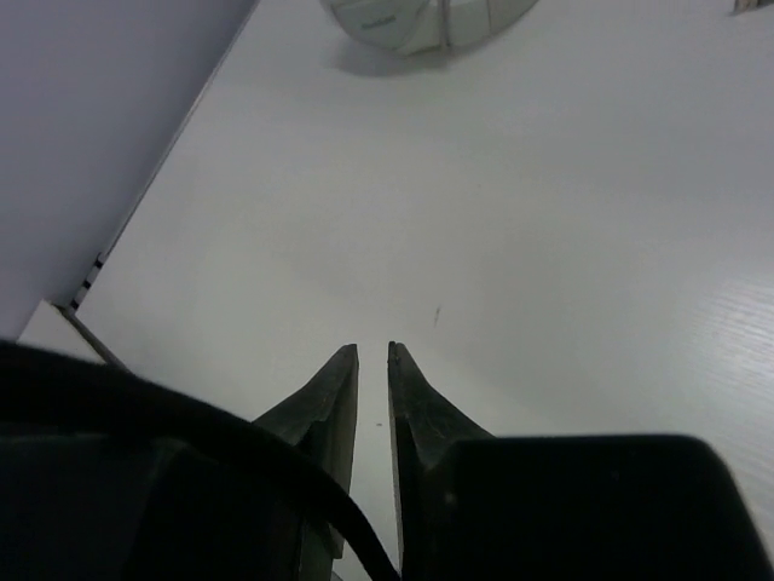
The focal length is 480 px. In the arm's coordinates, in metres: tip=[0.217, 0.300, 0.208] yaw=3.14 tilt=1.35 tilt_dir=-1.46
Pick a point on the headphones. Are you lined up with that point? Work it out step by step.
Headphones: at (404, 27)
Going straight down, the gripper lands at: (517, 437)
Gap right in the image ≈ -0.034 m
Gap up in the image ≈ 0.316 m
Image right, in the arm's axes = (cos(yaw), sin(yaw)) = (cos(3.14), sin(3.14)) = (-1.000, 0.002)
Image up, in the arm's axes = (-sin(yaw), cos(yaw)) = (-0.002, -1.000)
Move = gap right × image right + gap up × image up = -0.034 × (-1.000, 0.002) + 0.316 × (-0.002, -1.000) = (0.033, -0.316) m
Target = tip + move = (0.217, 0.300) + (0.033, -0.316) = (0.250, -0.016) m
Length of the move = √(0.033² + (-0.316)²) = 0.318 m
Lined up (within 0.02 m)? 0.318 ≥ 0.02, so no
